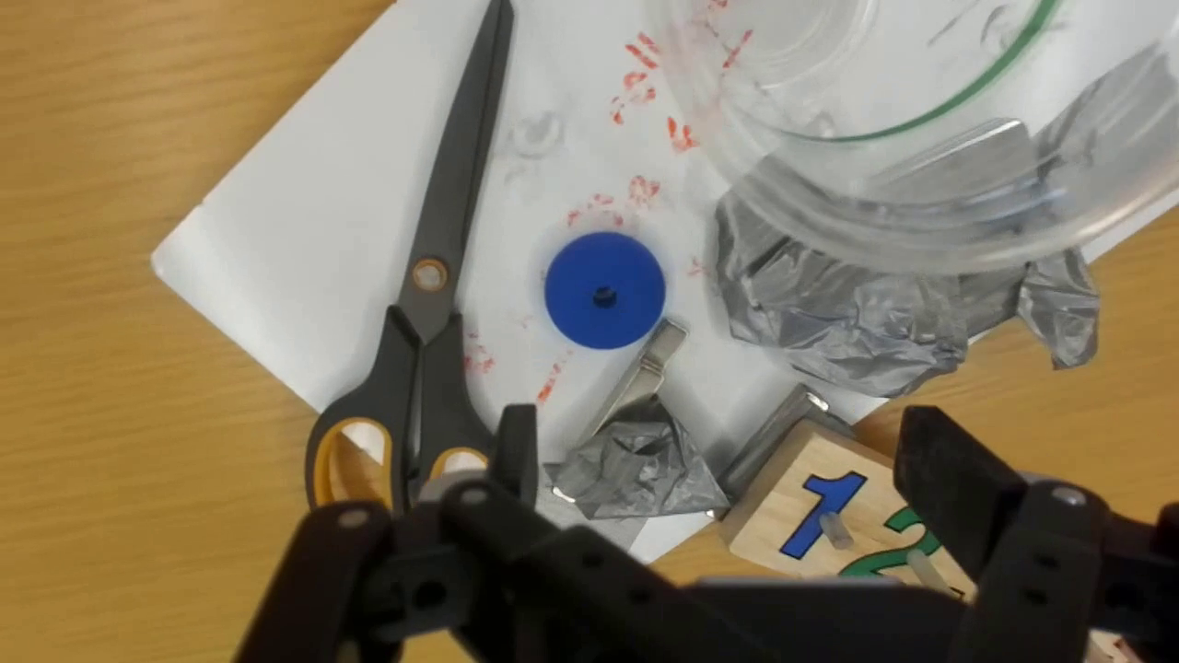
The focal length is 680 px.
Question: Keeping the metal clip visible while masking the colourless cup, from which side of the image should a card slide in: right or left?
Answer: Right

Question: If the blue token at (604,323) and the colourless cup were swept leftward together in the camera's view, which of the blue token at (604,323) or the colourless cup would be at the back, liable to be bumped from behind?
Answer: The colourless cup

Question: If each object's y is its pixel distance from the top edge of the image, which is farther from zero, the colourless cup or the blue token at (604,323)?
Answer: The blue token

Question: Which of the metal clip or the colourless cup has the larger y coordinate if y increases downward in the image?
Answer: The metal clip

